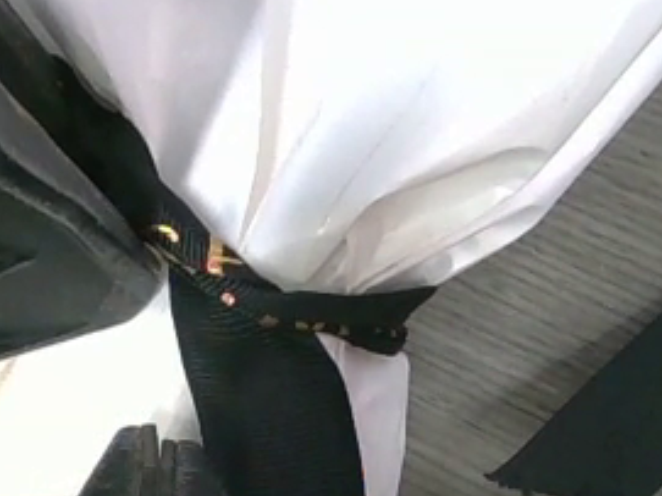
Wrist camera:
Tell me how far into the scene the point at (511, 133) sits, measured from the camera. Estimated at 5.3 inches.
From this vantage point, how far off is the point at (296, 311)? I'd say 5.7 inches.
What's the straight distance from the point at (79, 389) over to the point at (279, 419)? Looks like 1.4 inches.
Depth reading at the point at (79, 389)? 6.1 inches from the camera.
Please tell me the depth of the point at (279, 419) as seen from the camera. Depth: 5.7 inches.
